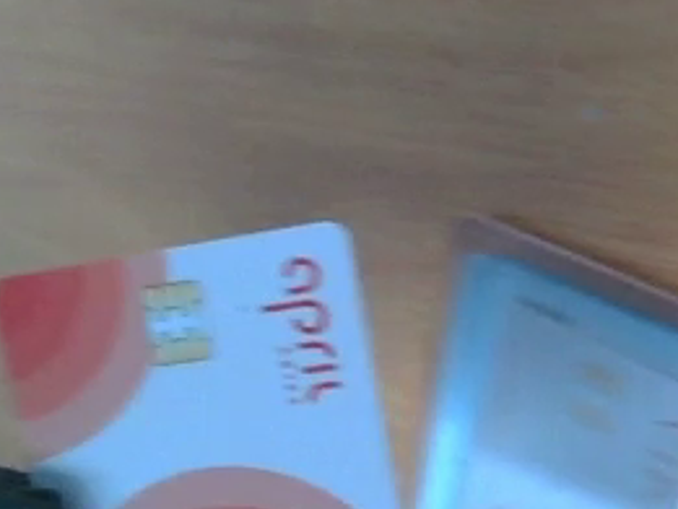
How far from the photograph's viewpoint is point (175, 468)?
5.59 inches

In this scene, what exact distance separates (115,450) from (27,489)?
16mm

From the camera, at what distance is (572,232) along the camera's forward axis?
202mm

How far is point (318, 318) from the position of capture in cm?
13.5

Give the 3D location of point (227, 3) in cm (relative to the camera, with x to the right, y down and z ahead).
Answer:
(-3.2, -7.3, 30.9)

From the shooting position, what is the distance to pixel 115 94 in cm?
37.8

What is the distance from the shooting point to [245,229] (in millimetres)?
309

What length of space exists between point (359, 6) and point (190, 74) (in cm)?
9.1

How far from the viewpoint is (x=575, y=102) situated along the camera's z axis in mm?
200

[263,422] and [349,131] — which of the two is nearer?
[263,422]

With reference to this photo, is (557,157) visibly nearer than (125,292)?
No

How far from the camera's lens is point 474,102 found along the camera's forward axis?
0.737ft

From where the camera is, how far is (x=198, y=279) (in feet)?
0.454

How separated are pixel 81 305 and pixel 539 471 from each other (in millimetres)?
96

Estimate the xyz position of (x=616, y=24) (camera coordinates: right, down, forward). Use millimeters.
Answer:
(52, -43, 191)

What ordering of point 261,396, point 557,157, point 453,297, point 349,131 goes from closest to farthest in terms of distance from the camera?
point 261,396 < point 557,157 < point 453,297 < point 349,131

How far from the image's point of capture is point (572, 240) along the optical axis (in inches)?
7.97

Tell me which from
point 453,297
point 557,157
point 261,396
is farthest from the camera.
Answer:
point 453,297

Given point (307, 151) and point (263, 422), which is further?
point (307, 151)

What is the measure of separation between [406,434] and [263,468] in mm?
116

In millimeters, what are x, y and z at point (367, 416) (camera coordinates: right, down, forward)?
(4, 22, 136)

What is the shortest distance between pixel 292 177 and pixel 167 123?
0.253ft
